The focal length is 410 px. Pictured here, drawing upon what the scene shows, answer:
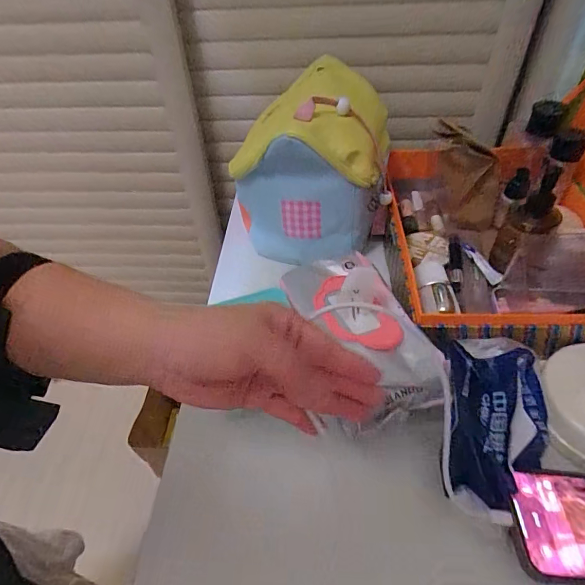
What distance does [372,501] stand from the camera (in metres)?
0.351

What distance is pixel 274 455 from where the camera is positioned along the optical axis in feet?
1.208

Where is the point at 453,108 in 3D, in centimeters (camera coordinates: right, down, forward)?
(29.8, -34.1, 76.3)

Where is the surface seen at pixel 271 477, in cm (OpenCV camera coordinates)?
(-1.9, 16.3, 36.2)

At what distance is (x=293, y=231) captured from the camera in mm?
523

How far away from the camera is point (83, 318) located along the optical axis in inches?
9.09

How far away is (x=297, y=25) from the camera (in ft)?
1.992

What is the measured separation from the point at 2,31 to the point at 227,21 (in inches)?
14.40

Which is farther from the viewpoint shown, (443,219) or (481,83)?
(481,83)

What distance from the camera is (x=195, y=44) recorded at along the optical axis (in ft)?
2.115

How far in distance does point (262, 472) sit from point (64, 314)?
0.727 feet

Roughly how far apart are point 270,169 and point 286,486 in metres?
0.348

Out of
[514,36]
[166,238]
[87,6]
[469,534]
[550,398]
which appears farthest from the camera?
[166,238]

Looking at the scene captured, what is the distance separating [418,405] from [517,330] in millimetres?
146

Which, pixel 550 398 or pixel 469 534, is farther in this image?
pixel 550 398

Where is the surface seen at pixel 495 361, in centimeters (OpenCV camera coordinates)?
(19.4, 6.6, 39.3)

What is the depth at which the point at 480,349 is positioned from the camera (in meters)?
0.407

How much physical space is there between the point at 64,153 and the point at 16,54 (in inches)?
7.13

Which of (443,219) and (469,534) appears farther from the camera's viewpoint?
(443,219)

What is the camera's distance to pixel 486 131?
2.809ft

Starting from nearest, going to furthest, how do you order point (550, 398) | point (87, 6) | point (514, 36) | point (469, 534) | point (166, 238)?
point (469, 534) → point (550, 398) → point (87, 6) → point (514, 36) → point (166, 238)

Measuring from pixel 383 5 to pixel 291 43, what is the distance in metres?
0.142

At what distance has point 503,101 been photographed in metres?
0.803
